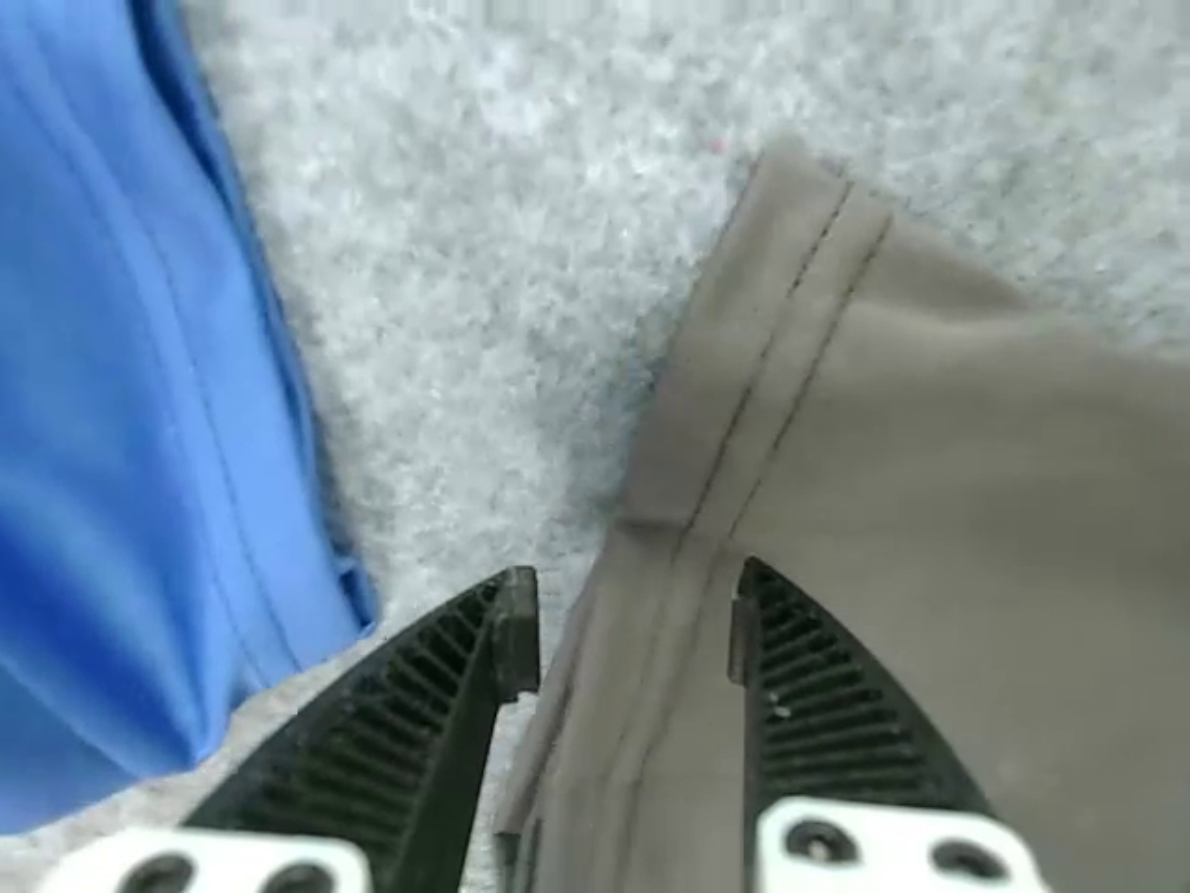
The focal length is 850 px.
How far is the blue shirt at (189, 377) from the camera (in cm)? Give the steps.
Real size ≈ 10.3 cm
Endpoints: (189, 49), (189, 769)
Size in pixels = 769 - 49 = 720 px
Depth = focal length · real size / size in pixels = 850 · 10.3 / 720 = 12.2 cm
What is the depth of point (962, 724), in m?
0.14
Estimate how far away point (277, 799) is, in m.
0.08
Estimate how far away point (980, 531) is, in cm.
13.1
